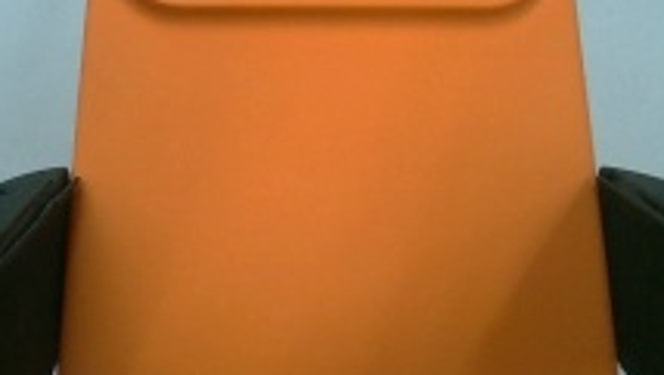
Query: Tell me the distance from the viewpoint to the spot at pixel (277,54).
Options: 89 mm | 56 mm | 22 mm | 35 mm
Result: 89 mm
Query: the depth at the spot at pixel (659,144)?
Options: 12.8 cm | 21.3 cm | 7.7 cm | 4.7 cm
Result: 21.3 cm
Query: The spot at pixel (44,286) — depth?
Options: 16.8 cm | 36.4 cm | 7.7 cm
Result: 7.7 cm
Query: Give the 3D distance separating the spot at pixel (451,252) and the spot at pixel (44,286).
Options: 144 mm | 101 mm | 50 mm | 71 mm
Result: 50 mm
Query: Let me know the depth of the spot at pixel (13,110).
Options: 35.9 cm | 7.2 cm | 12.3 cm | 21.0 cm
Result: 21.0 cm
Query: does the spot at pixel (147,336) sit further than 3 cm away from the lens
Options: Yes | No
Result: Yes
